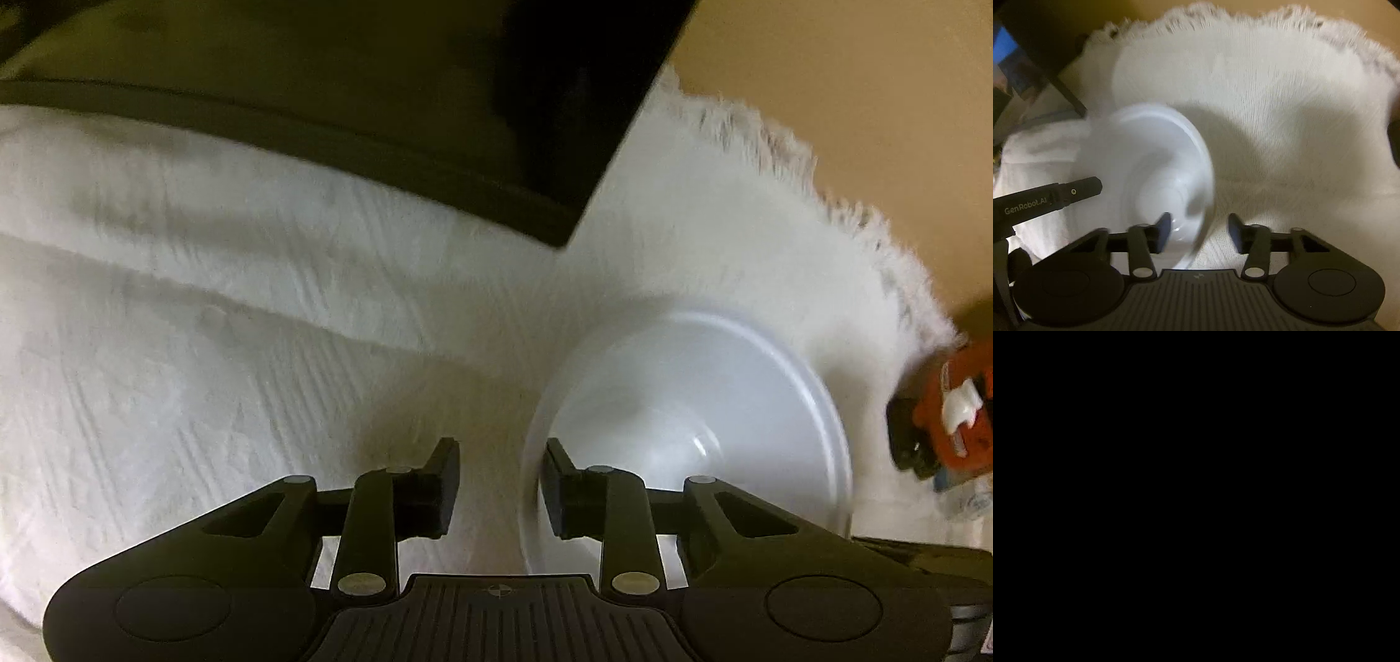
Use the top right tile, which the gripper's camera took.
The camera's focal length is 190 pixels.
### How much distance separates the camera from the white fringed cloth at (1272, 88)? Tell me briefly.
It's 156 millimeters away.

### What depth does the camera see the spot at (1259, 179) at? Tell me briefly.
The spot at (1259, 179) sits about 180 millimeters away.

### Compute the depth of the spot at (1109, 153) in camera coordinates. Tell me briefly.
It's 153 millimeters away.

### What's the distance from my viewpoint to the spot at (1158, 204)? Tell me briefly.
It's about 169 millimeters away.

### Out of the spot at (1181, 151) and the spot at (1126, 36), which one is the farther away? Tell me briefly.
Probably the spot at (1126, 36).

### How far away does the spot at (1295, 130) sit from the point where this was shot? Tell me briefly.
Somewhere near 164 millimeters.

